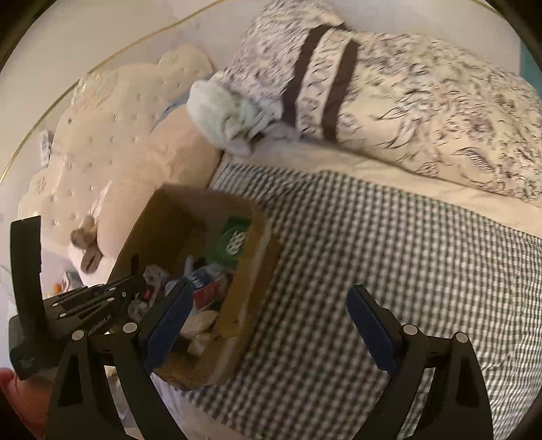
<question>Work out how far the spot at (318, 148) is from the camera's viewpoint. In mm, please.</question>
<answer>524 mm</answer>
<question>am i right that the checked bedspread seen at (372, 244) is further from camera than the box seen at (243, 304)</question>
<answer>yes</answer>
<question>How far into the scene is the spot at (264, 290), counting from the camera in mm?</question>
<answer>348 mm</answer>
<question>how about the spot at (300, 360), is it farther than 180 mm from the camera</question>
<answer>yes</answer>
<question>Find the distance between the spot at (437, 248) and the camera. In mm, please.</question>
<answer>295 mm</answer>
<question>So which is further, the spot at (199, 335) or the spot at (337, 128)?</question>
<answer>the spot at (337, 128)</answer>
<question>Guess how far the spot at (429, 109) is from the lens. In mm, please.</question>
<answer>281 mm</answer>
<question>What's the length of the vector from the spot at (300, 360) to the checked bedspread seen at (372, 244) in mm?</question>
<answer>234 mm</answer>
